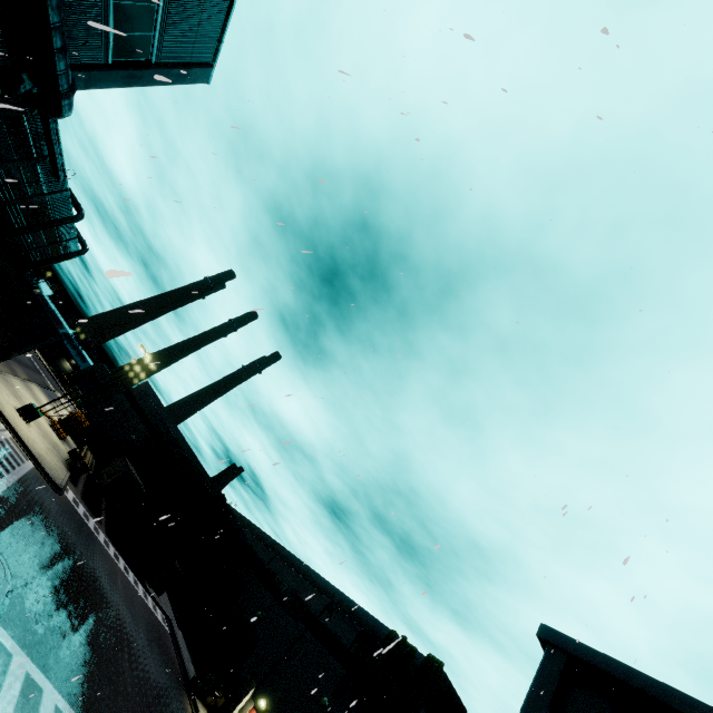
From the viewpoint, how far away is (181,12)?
1249 cm

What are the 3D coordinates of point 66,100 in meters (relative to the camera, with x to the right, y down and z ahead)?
(-9.90, -8.72, 12.16)

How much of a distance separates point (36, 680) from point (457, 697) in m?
20.4

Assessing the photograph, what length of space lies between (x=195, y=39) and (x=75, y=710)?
23.6 m

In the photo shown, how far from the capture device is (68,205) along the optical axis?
49750mm

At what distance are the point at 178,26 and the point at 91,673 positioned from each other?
79.8ft

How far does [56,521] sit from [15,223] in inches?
1874

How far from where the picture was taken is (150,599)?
102 ft

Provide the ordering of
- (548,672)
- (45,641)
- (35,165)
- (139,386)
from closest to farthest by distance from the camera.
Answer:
(45,641), (548,672), (35,165), (139,386)

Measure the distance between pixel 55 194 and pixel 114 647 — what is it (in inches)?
2065

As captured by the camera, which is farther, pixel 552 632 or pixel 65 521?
pixel 65 521

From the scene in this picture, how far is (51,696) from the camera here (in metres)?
10.5

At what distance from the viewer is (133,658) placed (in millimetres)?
18391

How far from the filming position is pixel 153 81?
14.5 metres

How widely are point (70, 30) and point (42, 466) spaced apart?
83.7 feet

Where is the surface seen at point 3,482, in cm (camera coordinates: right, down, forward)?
(-1715, 615, 1734)

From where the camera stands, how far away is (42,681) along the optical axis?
10.6 meters

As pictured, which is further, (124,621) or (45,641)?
(124,621)

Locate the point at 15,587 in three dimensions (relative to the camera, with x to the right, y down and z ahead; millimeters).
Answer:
(-11890, 8050, 12414)

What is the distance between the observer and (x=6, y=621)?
1080 centimetres

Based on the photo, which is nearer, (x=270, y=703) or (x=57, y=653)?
(x=57, y=653)

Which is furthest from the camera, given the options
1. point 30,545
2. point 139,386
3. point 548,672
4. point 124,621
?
point 139,386

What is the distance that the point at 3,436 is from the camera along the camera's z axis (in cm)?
2197
